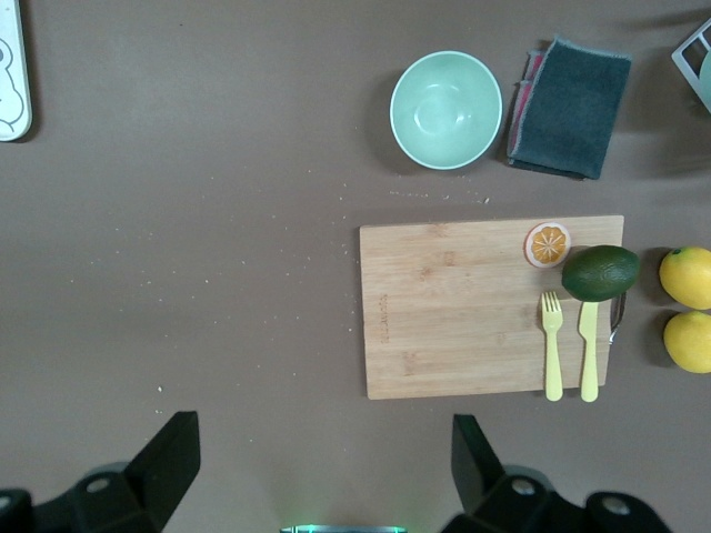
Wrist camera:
[request] Is it the dark green avocado near (599, 272) or the spot at (417, 369) that's closer to the camera?
[reply] dark green avocado near (599, 272)
[request] Give me the range from the camera to the pale green bowl near (444, 109). Report lengths in metres. No need to be exact. Just the number.
[reply] 0.50
[request] How far does the folded dark grey cloth near (569, 109) sit from the dark green avocado near (599, 272), in metres? No need to be exact. Just the number.
[reply] 0.19
[request] Depth to the orange slice near (546, 244), please. Report lengths in metres. No need to be exact. Just the number.
[reply] 0.53
[request] Tell me how far into the scene the folded dark grey cloth near (569, 109) sits, measured from the camera. Report lengths in metres. No need to be exact. Just the number.
[reply] 0.49
[request] what is distance of the rectangular bamboo cutting board near (468, 311) to the camera
Report lengths in metres. No need to be exact. Just the number.
[reply] 0.56
